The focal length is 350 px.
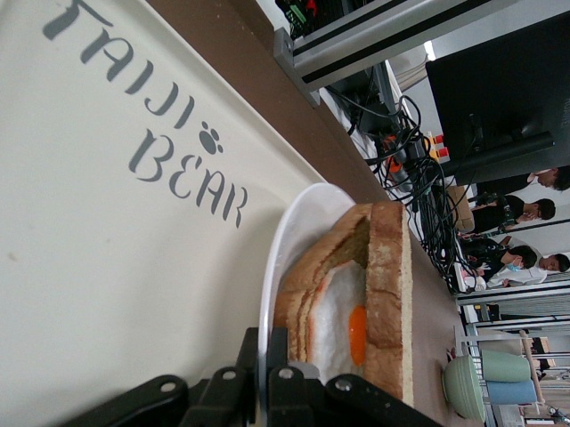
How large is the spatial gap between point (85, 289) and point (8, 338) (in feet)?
0.09

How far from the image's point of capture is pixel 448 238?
1.10 metres

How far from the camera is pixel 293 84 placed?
0.35 metres

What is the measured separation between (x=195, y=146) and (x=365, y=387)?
0.480 feet

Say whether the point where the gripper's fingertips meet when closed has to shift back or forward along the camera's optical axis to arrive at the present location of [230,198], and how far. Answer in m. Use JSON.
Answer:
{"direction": "forward", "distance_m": 0.044}

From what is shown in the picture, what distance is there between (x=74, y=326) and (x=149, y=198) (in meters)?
0.06

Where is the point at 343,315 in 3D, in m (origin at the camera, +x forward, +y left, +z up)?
(0.200, -0.032, -0.057)

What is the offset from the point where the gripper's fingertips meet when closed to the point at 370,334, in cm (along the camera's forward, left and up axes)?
(1.3, -5.3, 0.2)

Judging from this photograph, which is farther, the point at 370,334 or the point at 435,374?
the point at 435,374

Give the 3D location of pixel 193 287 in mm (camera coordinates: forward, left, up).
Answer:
(165, 45, -34)

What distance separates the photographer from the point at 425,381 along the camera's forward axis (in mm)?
541

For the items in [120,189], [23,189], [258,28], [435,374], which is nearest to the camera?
[23,189]

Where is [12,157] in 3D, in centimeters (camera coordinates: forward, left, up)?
(11.1, 8.9, 2.0)

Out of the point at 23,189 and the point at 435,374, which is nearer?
the point at 23,189

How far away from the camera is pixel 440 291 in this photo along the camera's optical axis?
3.068 ft

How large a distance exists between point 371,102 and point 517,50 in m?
0.41

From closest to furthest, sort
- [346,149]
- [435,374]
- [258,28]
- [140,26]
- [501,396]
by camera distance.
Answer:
[140,26], [258,28], [346,149], [435,374], [501,396]

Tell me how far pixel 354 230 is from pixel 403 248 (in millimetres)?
39

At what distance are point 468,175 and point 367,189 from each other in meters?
0.62

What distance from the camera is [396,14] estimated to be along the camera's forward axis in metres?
0.29

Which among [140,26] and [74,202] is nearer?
[74,202]

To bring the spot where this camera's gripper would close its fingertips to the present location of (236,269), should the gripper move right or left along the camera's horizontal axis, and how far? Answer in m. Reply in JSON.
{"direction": "left", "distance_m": 0.019}

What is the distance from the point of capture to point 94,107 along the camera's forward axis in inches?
5.58

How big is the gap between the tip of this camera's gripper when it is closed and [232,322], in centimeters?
2.7

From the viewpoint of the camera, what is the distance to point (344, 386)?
4.22 inches

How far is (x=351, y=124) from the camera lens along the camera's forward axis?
1.620ft

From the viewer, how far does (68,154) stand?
12.7 centimetres
